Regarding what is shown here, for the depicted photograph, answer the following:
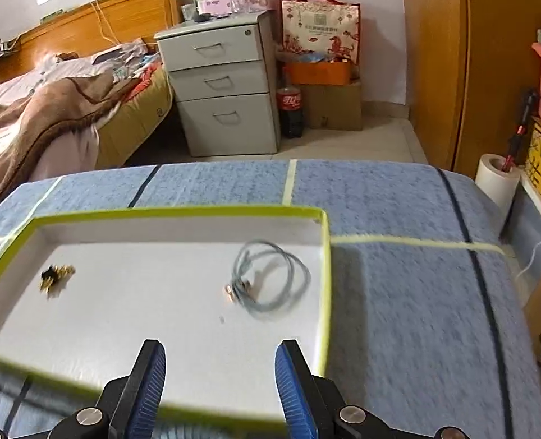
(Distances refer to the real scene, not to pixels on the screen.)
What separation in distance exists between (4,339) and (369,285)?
28.7 centimetres

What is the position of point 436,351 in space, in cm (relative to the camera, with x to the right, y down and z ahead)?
(10.3, 7.4, 18.0)

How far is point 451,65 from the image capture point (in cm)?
81.9

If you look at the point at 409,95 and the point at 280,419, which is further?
the point at 409,95

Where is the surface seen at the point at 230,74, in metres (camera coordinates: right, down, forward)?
(-0.132, -0.552, 1.221)

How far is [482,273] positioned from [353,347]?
12.1 cm

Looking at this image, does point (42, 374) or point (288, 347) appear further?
point (42, 374)

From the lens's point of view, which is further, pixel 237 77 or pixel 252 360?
pixel 237 77

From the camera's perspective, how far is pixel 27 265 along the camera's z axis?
269 mm

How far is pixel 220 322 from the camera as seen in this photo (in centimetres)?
21.2

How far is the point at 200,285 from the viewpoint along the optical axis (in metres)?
0.238

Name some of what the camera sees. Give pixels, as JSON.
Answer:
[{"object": "coiled grey necklace", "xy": [271, 280]}]

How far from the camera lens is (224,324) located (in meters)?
0.210

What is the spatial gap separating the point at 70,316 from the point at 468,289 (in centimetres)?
29.3

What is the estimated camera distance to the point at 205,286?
0.776 feet

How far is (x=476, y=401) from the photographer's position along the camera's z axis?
0.495 feet

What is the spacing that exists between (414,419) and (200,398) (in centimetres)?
12.0

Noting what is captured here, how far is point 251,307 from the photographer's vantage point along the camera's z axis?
0.718 feet
